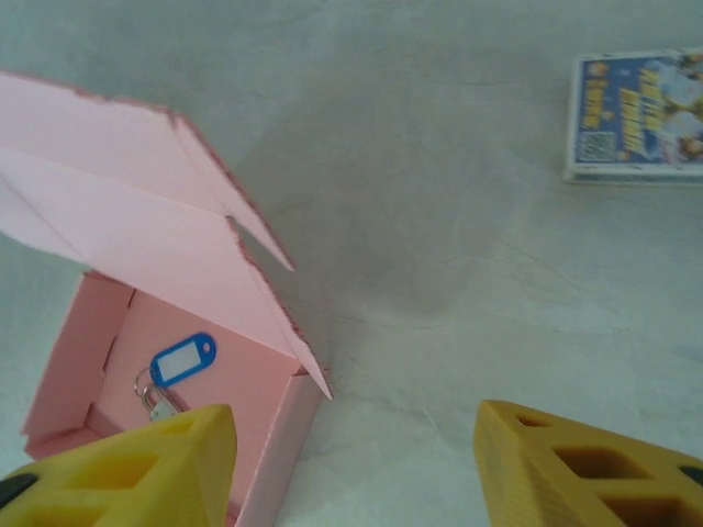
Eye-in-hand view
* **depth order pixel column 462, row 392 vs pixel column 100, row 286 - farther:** Pixel column 100, row 286
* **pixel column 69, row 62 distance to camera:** 347 millimeters
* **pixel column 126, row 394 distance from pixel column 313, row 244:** 158 millimeters
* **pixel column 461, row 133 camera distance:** 240 millimeters
